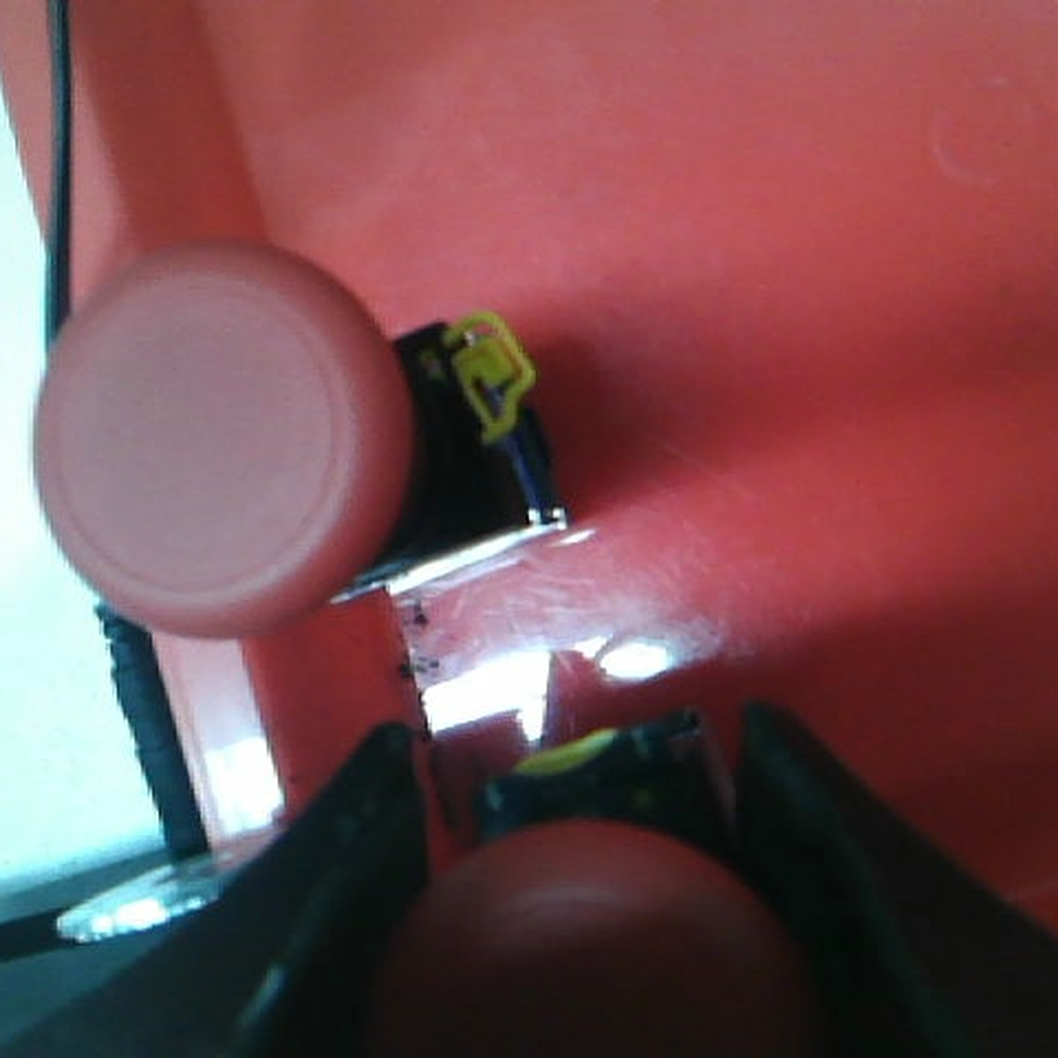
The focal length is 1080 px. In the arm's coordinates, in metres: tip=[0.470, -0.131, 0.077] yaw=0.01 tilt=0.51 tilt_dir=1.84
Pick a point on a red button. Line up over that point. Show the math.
Red button: pixel (591, 948)
Going straight down, the gripper lands at: (598, 801)
Offset right in the picture ≈ 0.003 m
Offset up in the picture ≈ -0.009 m
Picture right, in the arm's axes = (cos(yaw), sin(yaw)) = (cos(0.01), sin(0.01)) = (1.000, 0.010)
Picture up, in the arm's axes = (-sin(yaw), cos(yaw)) = (-0.010, 1.000)
Move = offset right × picture right + offset up × picture up = 0.003 × (1.000, 0.010) + (-0.009) × (-0.010, 1.000) = (0.003, -0.009) m
New position = tip + move = (0.470, -0.131) + (0.003, -0.009) = (0.473, -0.140) m
Length of the move = √(0.003² + (-0.009)²) = 0.009 m
Lined up already (within 0.02 m)? 0.009 < 0.02, so yes
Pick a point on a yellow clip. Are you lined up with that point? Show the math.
Yellow clip: pixel (488, 375)
Going straight down, the gripper lands at: (598, 801)
Offset right in the picture ≈ -0.014 m
Offset up in the picture ≈ 0.050 m
Picture right, in the arm's axes = (cos(yaw), sin(yaw)) = (cos(0.01), sin(0.01)) = (1.000, 0.010)
Picture up, in the arm's axes = (-sin(yaw), cos(yaw)) = (-0.010, 1.000)
Move = offset right × picture right + offset up × picture up = -0.014 × (1.000, 0.010) + 0.050 × (-0.010, 1.000) = (-0.015, 0.050) m
New position = tip + move = (0.470, -0.131) + (-0.015, 0.050) = (0.455, -0.081) m
Length of the move = √((-0.015)² + 0.050²) = 0.052 m
Lined up (within 0.02 m)? 0.052 ≥ 0.02, so no
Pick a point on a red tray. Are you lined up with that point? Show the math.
Red tray: pixel (929, 331)
Going straight down, the gripper lands at: (598, 801)
Offset right in the picture ≈ 0.046 m
Offset up in the picture ≈ 0.064 m
Picture right, in the arm's axes = (cos(yaw), sin(yaw)) = (cos(0.01), sin(0.01)) = (1.000, 0.010)
Picture up, in the arm's axes = (-sin(yaw), cos(yaw)) = (-0.010, 1.000)
Move = offset right × picture right + offset up × picture up = 0.046 × (1.000, 0.010) + 0.064 × (-0.010, 1.000) = (0.045, 0.064) m
New position = tip + move = (0.470, -0.131) + (0.045, 0.064) = (0.515, -0.067) m
Length of the move = √(0.045² + 0.064²) = 0.078 m
Lined up (within 0.02 m)? 0.078 ≥ 0.02, so no
